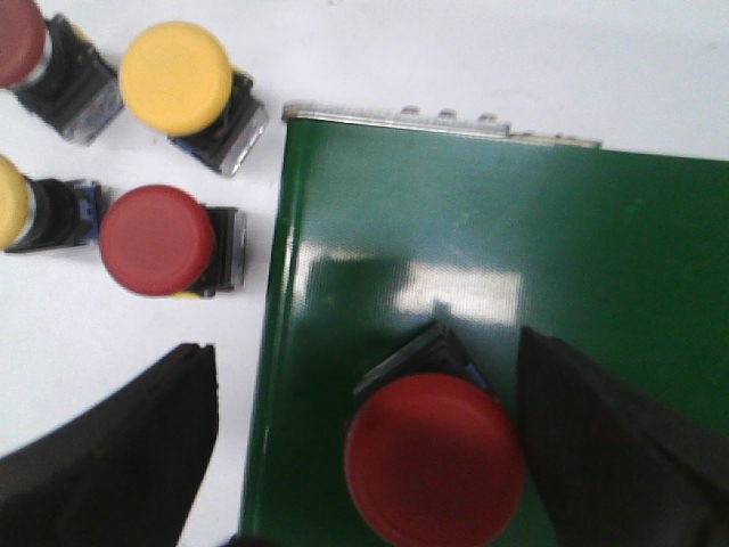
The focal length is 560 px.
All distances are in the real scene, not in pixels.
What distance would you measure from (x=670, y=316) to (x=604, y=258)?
0.099 feet

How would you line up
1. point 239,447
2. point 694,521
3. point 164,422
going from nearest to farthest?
point 694,521 < point 164,422 < point 239,447

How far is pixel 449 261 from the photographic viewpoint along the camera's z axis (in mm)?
198

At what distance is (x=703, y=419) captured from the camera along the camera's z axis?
0.195m

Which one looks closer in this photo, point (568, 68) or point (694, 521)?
point (694, 521)

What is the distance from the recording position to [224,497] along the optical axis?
0.865ft

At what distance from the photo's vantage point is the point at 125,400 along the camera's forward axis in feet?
0.287

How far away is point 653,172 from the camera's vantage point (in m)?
0.198

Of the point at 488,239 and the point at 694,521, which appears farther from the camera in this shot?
the point at 488,239

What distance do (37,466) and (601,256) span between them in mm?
179

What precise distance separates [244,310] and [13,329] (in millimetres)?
109

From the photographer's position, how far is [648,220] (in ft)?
0.648

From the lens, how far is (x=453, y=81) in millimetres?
271

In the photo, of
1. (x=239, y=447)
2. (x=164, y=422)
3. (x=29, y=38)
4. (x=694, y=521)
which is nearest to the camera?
(x=694, y=521)

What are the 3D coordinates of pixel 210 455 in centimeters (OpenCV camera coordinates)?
(-3.1, 4.1, 11.3)

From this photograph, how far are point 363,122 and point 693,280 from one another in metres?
0.127

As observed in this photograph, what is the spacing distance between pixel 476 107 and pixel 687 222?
0.363 ft

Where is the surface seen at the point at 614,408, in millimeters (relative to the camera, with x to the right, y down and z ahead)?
(37, 23, 83)

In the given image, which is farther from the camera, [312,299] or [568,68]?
[568,68]

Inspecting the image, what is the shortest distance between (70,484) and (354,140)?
153 millimetres

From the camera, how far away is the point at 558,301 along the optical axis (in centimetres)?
19.7

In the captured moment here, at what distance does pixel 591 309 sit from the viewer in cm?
19.7

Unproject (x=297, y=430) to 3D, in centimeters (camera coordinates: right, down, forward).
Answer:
(-2.3, 6.2, 19.5)
